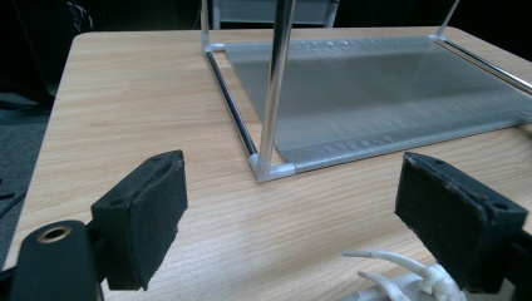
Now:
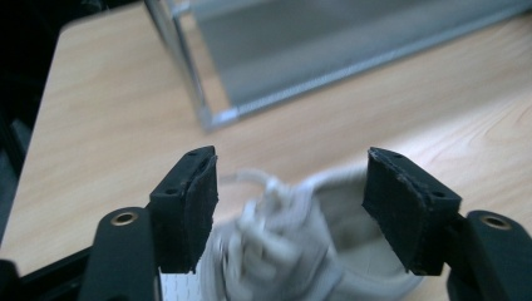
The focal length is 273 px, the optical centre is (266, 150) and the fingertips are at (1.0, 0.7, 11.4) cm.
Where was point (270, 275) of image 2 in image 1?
out of view
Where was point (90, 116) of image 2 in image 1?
[118, 137]
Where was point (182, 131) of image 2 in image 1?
[230, 174]
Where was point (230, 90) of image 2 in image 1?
[280, 142]
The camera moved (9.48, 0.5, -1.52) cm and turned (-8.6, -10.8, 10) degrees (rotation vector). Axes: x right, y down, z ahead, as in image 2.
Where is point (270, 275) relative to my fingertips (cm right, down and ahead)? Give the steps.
Match in image 1: out of view, so can't triangulate
Depth ≈ 13.6 cm
Right of the camera = (x − centre x) × depth ÷ focal length = (270 − 266) × 13.6 ÷ 273 = 0.2 cm
Down from the camera = (y − centre y) × depth ÷ focal length = (275 − 150) × 13.6 ÷ 273 = 6.2 cm
Offset = (right, down, depth) − fingertips = (0.2, 6.2, 13.6) − (1.0, 0.7, 11.4) = (-0.8, 5.5, 2.2) cm
Between the fingers? no
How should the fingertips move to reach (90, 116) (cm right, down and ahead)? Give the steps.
Match in image 1: (118, 137)
Lens distortion: small
With the camera's turn undone = (118, 137) rotated by (8.6, 10.8, -10) degrees = (174, 118)
Shift in x = 174 − 90 = 84 px
Pixels from centre = 174 − 266 = -92 px
Depth = (focal length × move right − pixels from centre × move ahead) ÷ shift = (273 × 9.48 − (-92) × (-1.52)) ÷ 84 = (2588.04 − 139.84) ÷ 84 = 2448.2 ÷ 84 = 29.1 cm
Right of the camera ≈ -18.8 cm
Down from the camera ≈ -3.8 cm
Offset = (right, down, depth) − fingertips = (-18.8, -3.8, 29.1) − (1.0, 0.7, 11.4) = (-19.8, -4.5, 17.7) cm
Between the fingers? no
